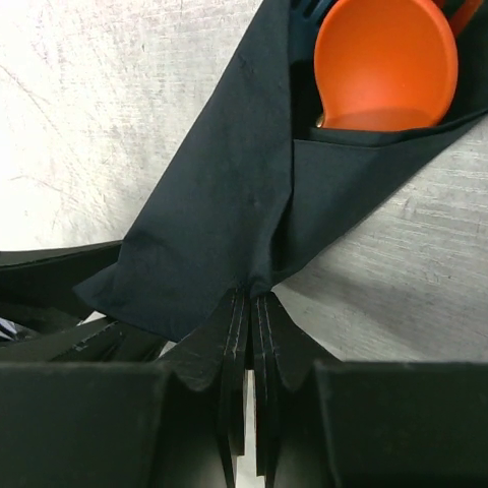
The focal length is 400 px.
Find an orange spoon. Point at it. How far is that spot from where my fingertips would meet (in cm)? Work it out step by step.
Where the fingertips would meet: at (244, 293), depth ≈ 14.9 cm
Orange spoon: at (386, 55), depth ≈ 10.3 cm
Ahead = object depth − fingertip depth = 10.3 − 14.9 = -4.6 cm
Right of the fingertips ≈ 3.8 cm
Down from the fingertips ≈ -6.7 cm
Distance = √(ahead² + right² + down²) = √((-4.6)² + 3.8² + (-6.7)²) = 9.0 cm
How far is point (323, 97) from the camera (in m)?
0.118
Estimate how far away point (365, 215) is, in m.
0.132
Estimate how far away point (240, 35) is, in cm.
14.8
